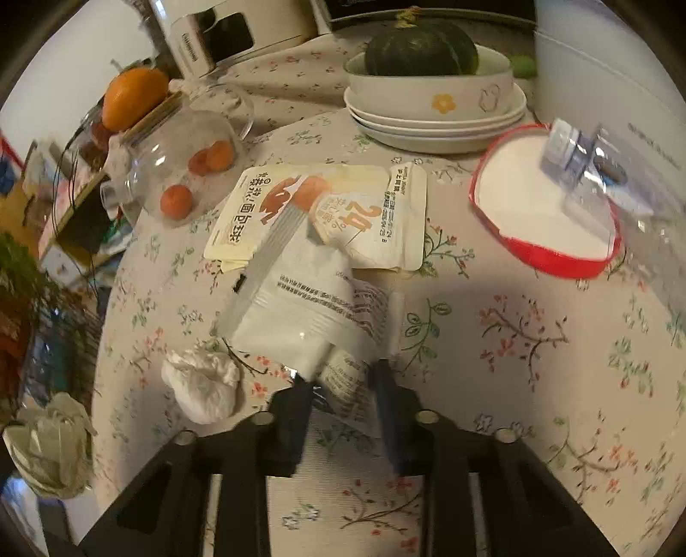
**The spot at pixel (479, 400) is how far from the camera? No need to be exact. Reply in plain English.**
Its depth is about 11 cm.

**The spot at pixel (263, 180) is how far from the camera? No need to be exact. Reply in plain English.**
Its depth is about 18 cm.

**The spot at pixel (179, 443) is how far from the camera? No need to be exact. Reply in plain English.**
Its depth is about 6 cm.

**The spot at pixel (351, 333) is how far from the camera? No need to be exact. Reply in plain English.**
Its depth is about 10 cm.

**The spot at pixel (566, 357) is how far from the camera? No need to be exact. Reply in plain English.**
Its depth is about 10 cm.

